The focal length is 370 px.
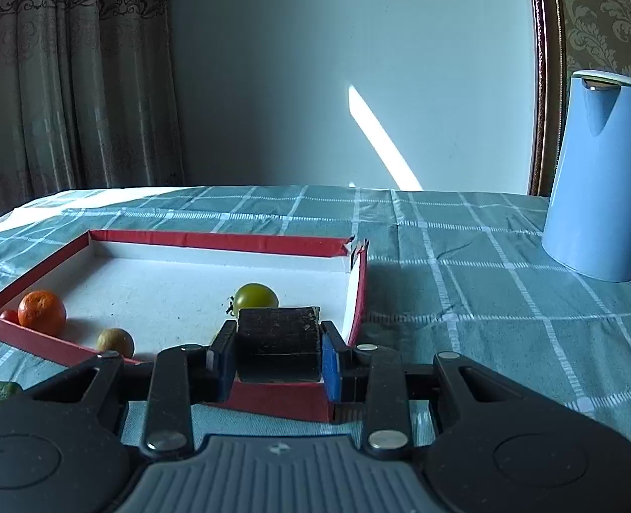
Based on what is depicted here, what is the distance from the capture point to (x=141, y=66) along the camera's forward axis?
1.100 m

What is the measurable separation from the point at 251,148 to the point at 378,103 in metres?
0.465

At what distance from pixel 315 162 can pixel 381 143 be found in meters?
0.226

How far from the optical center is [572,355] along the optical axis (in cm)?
24.3

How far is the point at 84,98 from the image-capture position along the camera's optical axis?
90.3cm

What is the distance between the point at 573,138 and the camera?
352mm

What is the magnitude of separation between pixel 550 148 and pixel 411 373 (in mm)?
948

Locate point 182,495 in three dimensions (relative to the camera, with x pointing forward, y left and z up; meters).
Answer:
(0.043, 0.018, -0.034)

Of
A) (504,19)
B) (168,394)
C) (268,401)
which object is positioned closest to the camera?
(168,394)

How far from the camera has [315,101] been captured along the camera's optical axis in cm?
109.6

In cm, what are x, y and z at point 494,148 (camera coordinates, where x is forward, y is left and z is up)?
(93.4, -50.2, 29.0)

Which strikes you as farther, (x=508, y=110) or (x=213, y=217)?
(x=508, y=110)

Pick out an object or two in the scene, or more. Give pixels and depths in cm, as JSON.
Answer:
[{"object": "tall blue jug", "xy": [599, 178], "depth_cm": 32.2}, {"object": "small red tomato", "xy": [9, 316], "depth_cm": 24.5}, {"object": "tan round fruit", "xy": [115, 340], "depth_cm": 23.3}, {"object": "dark brown block", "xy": [278, 345], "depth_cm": 12.3}, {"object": "green tomato", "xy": [254, 295], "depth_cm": 28.6}, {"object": "red-walled tray", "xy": [227, 243], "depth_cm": 37.9}]

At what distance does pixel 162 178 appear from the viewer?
1317 millimetres

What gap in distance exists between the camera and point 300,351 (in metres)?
0.122

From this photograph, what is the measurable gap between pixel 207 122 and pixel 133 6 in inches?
20.49

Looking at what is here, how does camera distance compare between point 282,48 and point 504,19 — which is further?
point 282,48

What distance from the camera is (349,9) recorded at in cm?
93.5
